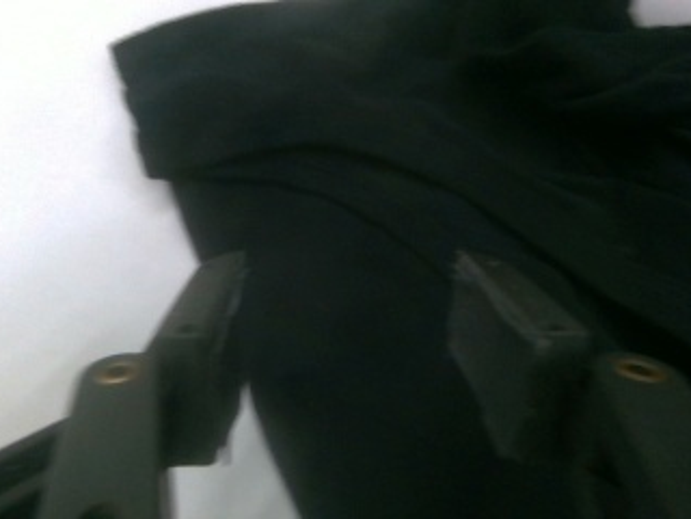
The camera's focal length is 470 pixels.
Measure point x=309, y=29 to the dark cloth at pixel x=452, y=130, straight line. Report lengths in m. about 0.081 meters
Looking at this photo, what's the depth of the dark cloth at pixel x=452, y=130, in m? about 0.188 meters
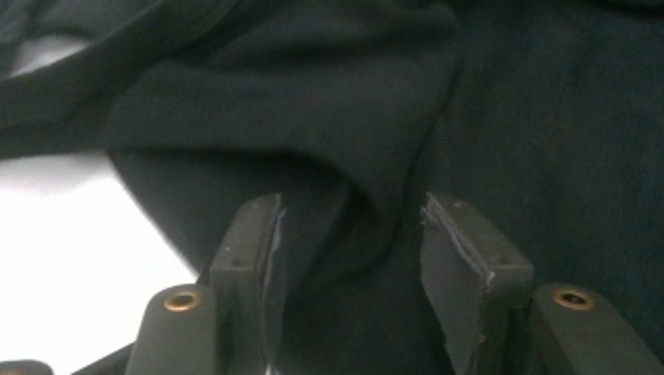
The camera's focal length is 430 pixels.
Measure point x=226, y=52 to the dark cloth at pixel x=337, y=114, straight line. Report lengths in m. about 0.051 meters
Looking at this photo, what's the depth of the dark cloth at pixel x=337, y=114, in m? about 0.139 meters
